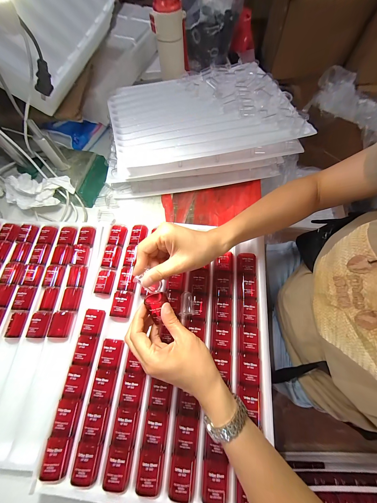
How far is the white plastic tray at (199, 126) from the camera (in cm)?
41.9
